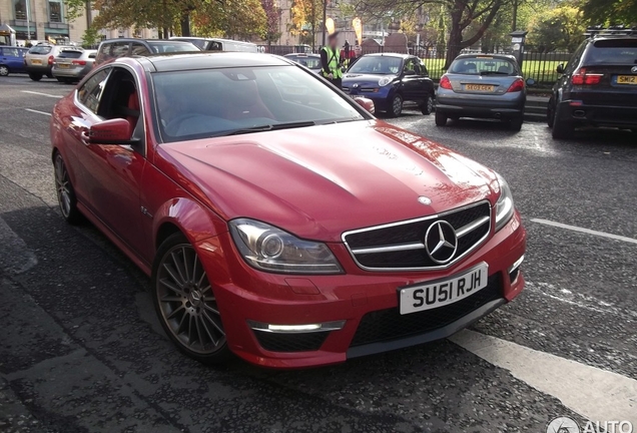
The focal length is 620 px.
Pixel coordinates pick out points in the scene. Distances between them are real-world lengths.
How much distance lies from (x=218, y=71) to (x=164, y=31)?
28.9 m

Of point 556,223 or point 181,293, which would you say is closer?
point 181,293

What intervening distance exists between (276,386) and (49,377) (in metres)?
1.13

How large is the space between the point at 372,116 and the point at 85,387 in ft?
9.04

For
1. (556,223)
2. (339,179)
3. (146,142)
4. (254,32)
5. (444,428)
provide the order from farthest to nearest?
1. (254,32)
2. (556,223)
3. (146,142)
4. (339,179)
5. (444,428)

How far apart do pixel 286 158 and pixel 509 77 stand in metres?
10.2

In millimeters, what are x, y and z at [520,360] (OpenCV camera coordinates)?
(1023, 729, 3137)

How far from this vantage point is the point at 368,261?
2723mm

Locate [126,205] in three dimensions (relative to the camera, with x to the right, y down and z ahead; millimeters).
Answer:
(-1211, -66, 3906)

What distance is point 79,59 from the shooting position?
27.1m

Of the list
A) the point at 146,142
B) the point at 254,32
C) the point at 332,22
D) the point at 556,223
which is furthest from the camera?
the point at 254,32

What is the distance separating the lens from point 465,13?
108 feet

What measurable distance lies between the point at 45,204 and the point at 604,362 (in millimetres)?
5329

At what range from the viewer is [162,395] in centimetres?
286

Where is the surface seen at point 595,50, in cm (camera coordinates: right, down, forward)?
(444, -266, 993)

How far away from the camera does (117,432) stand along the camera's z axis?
102 inches

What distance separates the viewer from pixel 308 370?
304 centimetres

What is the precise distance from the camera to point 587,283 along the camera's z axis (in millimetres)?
4160

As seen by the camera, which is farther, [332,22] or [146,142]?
[332,22]

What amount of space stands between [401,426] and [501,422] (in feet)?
1.41

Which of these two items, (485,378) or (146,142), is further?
(146,142)

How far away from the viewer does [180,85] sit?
4094 mm

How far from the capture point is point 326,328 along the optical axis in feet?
8.75
